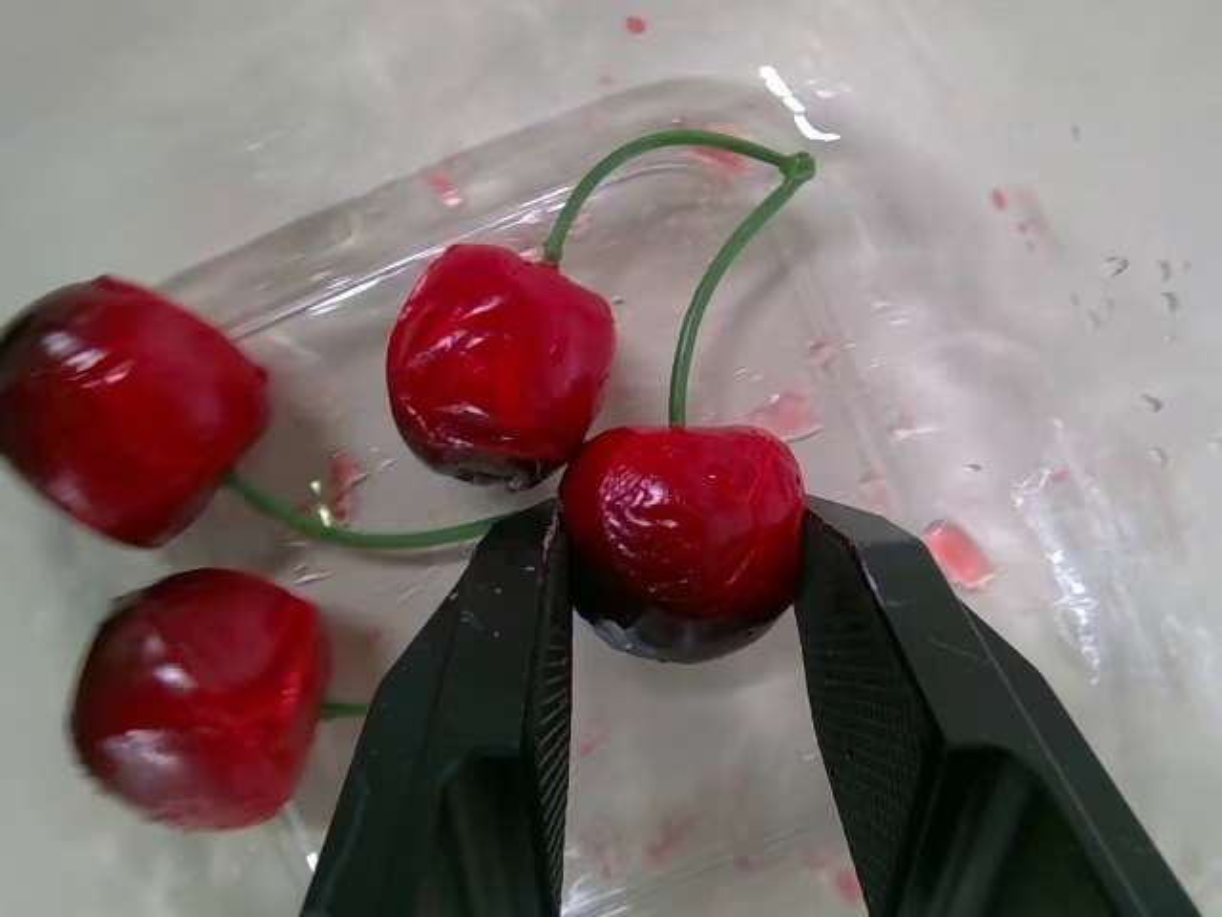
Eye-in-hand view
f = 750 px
How wide is the picked cherry at [680, 514], so I know how far to open the claw?
=> To fit around the picked cherry at [680, 514], the fingers should spread 1.1 inches.
how far away is the stem at [413, 539] from the camera in this shot
=> Along the camera's viewing axis, the stem at [413, 539] is 4.3 inches out.
